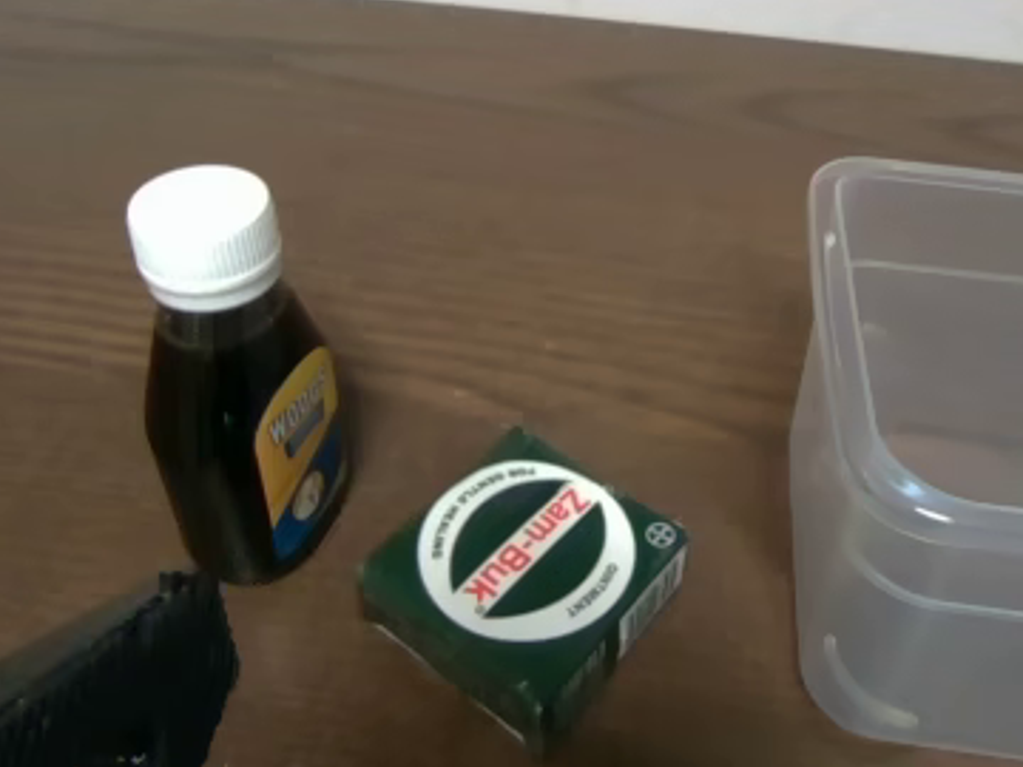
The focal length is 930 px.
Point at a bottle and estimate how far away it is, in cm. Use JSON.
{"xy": [248, 424], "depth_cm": 22.0}
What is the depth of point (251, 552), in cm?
24.3
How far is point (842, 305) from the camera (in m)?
0.23
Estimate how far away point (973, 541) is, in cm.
18.6
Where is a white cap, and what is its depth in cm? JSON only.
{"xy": [197, 214], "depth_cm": 20.1}
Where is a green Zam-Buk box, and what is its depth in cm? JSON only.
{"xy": [518, 583], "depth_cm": 23.1}
